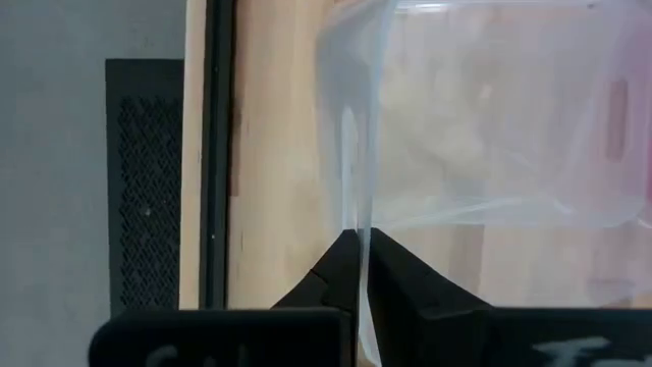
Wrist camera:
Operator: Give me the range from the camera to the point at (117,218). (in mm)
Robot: 598mm.
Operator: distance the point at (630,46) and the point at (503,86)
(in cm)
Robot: They're about 10.6cm apart.
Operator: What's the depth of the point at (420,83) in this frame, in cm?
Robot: I'd estimate 28.6cm.
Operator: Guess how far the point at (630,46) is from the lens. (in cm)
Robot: Close to 27.3cm.
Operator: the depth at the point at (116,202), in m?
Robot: Roughly 0.596m.
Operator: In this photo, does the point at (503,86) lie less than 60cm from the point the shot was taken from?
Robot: Yes
